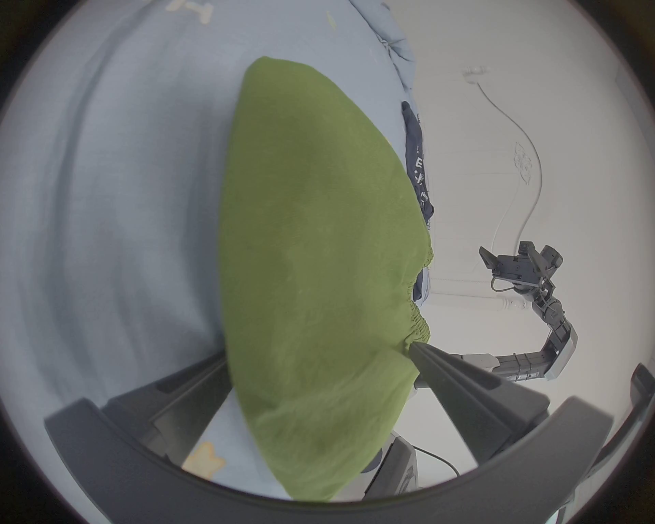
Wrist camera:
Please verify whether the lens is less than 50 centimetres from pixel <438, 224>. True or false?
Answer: false
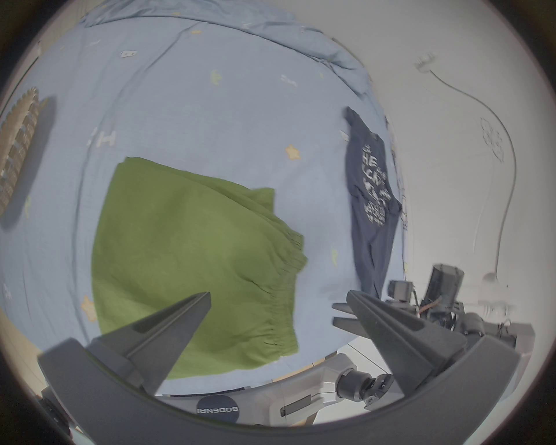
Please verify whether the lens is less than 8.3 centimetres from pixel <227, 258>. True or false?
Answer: false
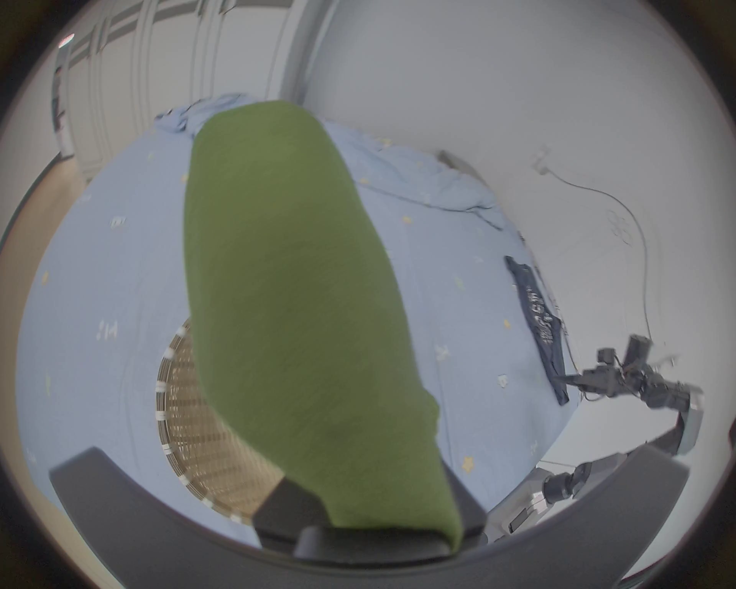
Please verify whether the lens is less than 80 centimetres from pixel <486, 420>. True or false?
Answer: true
